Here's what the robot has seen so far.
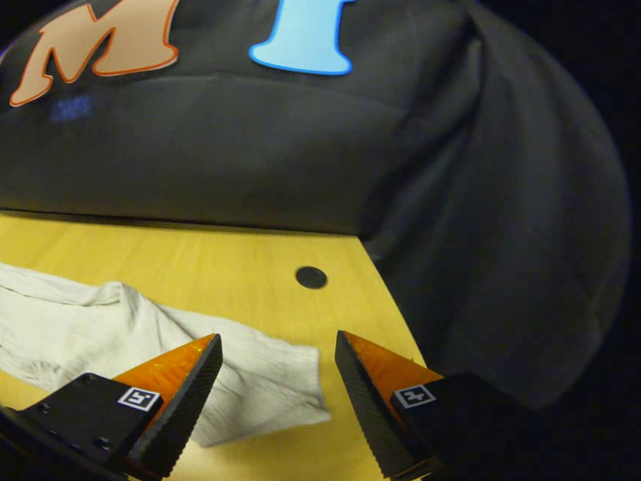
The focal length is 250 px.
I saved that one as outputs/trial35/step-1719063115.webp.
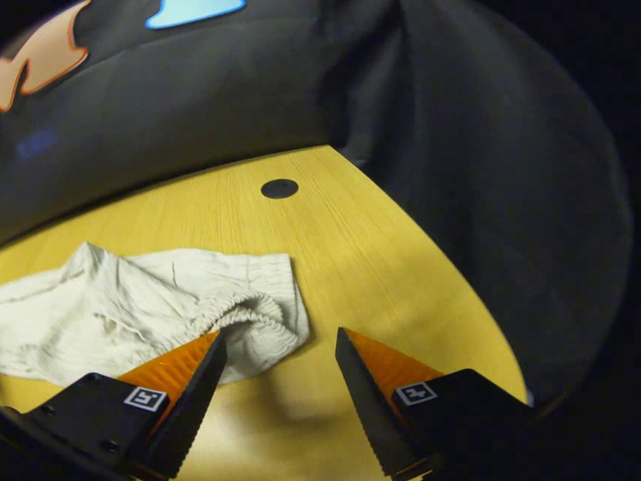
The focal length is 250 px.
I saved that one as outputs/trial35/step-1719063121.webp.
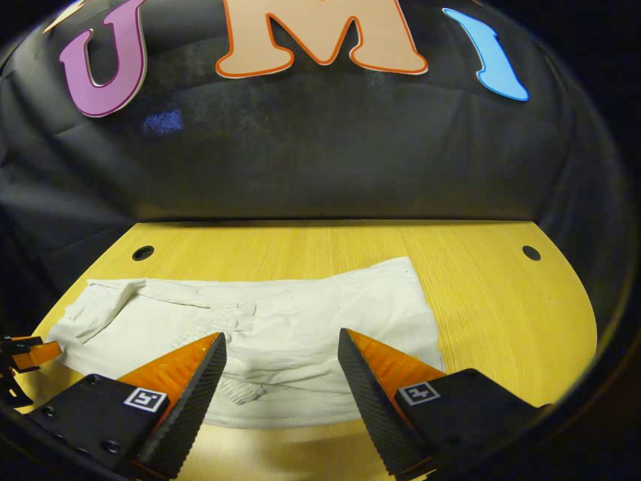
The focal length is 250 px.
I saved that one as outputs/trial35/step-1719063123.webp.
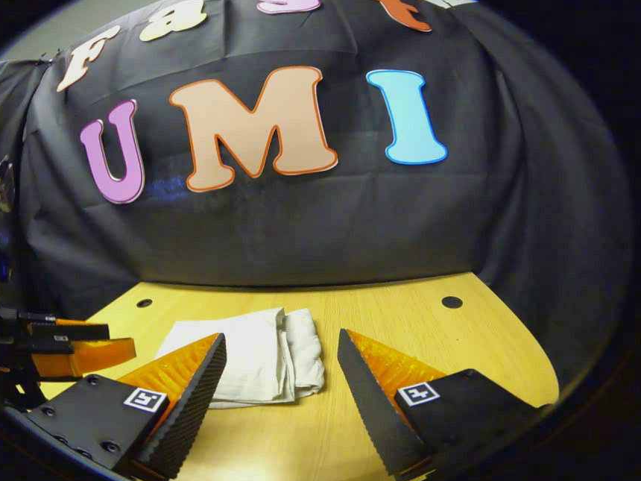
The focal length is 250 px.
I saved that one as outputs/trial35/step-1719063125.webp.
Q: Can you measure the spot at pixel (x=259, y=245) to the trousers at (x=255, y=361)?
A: roughly 13.2 in
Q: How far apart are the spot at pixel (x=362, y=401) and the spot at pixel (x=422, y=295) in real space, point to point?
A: roughly 21.0 in
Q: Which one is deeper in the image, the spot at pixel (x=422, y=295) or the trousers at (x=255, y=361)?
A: the spot at pixel (x=422, y=295)
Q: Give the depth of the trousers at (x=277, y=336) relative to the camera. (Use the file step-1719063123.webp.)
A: roughly 9.4 in
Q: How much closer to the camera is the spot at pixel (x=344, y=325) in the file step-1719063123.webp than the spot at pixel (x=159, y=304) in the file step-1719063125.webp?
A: 12.1 in
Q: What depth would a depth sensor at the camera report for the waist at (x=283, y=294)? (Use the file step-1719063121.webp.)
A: roughly 8.4 in
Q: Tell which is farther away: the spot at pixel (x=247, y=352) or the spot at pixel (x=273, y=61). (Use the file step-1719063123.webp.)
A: the spot at pixel (x=273, y=61)
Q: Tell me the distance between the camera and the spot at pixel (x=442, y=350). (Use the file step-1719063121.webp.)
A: roughly 7.2 in
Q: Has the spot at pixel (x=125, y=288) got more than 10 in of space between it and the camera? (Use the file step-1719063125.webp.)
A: yes
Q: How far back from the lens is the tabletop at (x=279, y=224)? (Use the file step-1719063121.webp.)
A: roughly 11.8 in
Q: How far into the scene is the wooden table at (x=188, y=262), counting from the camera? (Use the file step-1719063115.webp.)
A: roughly 13.6 in
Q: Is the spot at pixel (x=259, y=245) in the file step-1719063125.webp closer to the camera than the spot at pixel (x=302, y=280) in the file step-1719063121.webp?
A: no
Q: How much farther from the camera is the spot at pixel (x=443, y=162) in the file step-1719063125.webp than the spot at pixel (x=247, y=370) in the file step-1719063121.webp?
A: 13.8 in
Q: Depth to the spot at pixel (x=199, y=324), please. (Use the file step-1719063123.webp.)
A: roughly 10.6 in
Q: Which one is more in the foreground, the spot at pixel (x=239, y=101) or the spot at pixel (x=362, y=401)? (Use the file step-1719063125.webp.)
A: the spot at pixel (x=362, y=401)
